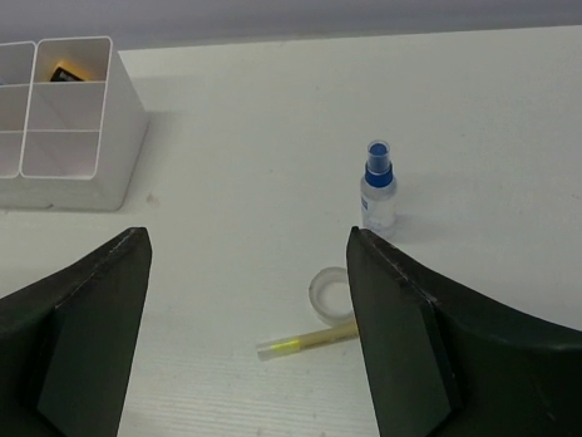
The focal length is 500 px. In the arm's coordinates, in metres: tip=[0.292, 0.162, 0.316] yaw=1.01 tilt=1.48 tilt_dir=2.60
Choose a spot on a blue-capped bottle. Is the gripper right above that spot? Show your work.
Blue-capped bottle: pixel (379, 185)
Spot straight below the gripper: (332, 419)
Error right in the picture ≈ 0.062 m
Error up in the picture ≈ 0.162 m
Picture right, in the arm's axes = (cos(yaw), sin(yaw)) = (cos(1.01), sin(1.01)) = (0.532, 0.847)
Picture up, in the arm's axes = (-sin(yaw), cos(yaw)) = (-0.847, 0.532)
Move = error right · picture right + error up · picture up = 0.062 · (0.532, 0.847) + 0.162 · (-0.847, 0.532) = (-0.104, 0.139) m
Target = tip + move = (0.292, 0.162) + (-0.104, 0.139) = (0.188, 0.301) m
Length of the move = √((-0.104)² + 0.139²) = 0.174 m
Lined up (within 0.02 m)? 0.174 ≥ 0.02, so no
